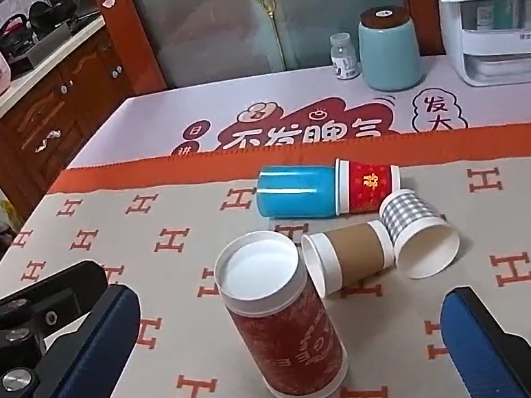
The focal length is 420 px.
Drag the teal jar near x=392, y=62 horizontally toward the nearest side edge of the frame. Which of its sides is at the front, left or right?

right

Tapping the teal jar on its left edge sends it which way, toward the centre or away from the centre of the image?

away from the centre

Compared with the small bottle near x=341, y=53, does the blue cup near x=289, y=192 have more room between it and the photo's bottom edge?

no

